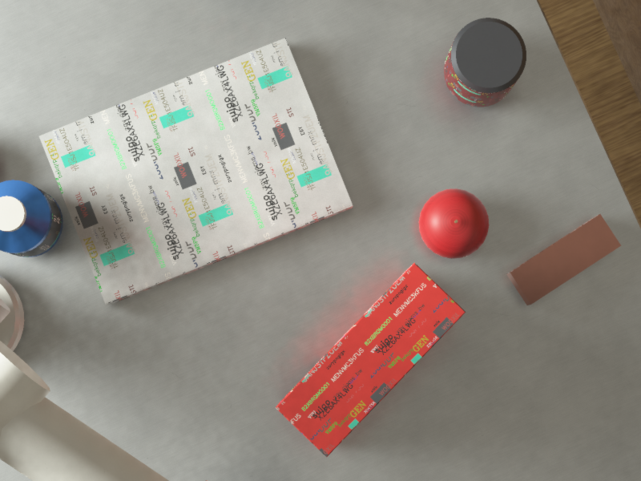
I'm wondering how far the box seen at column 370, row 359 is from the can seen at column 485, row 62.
About 29 cm.
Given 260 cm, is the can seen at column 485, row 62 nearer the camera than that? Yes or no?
Yes.
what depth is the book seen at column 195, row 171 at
About 203 cm.
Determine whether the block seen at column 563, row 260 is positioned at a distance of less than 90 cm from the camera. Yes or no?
No.
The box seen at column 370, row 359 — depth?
About 185 cm.
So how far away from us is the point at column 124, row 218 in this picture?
About 203 cm.
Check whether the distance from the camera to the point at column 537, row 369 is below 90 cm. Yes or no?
No.
